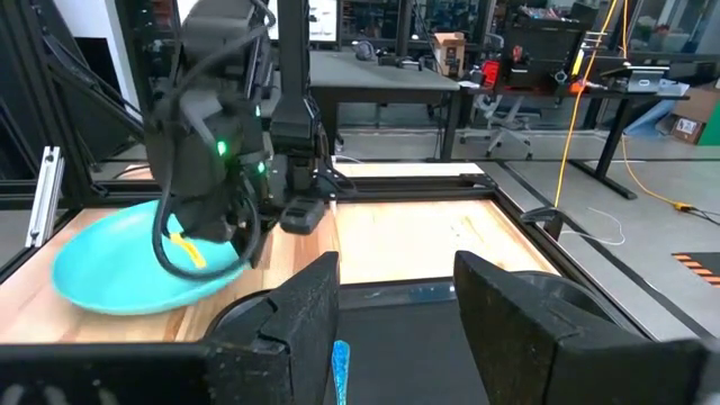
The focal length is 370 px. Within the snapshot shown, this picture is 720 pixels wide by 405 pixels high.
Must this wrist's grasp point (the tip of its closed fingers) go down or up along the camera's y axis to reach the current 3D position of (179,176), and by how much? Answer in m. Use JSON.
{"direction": "up", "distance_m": 0.041}

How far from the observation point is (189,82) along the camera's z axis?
29.5 centimetres

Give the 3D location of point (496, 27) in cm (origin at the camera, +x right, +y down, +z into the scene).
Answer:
(119.5, -160.6, 330.3)

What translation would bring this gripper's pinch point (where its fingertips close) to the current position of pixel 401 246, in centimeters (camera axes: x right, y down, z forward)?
(4.3, 4.7, 44.4)

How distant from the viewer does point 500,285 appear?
8.0 centimetres

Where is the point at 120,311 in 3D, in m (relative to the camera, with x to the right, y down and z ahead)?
(-0.249, 0.109, 0.367)

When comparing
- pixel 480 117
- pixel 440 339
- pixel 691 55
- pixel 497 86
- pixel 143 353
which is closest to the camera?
pixel 143 353

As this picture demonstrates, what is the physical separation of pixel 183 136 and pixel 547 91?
7.686ft

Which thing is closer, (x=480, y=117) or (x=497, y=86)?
(x=497, y=86)

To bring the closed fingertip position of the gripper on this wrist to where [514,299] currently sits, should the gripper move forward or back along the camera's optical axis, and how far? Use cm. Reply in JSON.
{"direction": "back", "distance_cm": 3.7}

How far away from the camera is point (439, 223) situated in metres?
0.618

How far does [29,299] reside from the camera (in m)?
0.416

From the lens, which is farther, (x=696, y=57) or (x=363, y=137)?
(x=696, y=57)

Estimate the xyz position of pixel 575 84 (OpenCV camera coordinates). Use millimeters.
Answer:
(1277, -723, 2202)

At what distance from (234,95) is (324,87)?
647mm

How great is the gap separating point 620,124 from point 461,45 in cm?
148.4

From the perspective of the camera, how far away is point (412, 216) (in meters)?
0.636

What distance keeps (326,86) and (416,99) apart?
25.1 cm

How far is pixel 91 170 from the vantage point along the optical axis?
61.7 centimetres

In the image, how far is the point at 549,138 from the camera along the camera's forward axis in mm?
3659

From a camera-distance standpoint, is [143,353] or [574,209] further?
[574,209]

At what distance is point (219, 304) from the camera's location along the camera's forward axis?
1.407 feet

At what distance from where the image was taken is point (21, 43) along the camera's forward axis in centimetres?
47.4

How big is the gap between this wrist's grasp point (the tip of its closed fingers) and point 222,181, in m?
0.258

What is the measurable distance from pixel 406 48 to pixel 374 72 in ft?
1.135

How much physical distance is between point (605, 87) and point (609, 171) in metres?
1.040

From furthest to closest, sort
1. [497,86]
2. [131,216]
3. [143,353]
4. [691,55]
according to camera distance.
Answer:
[691,55], [497,86], [131,216], [143,353]
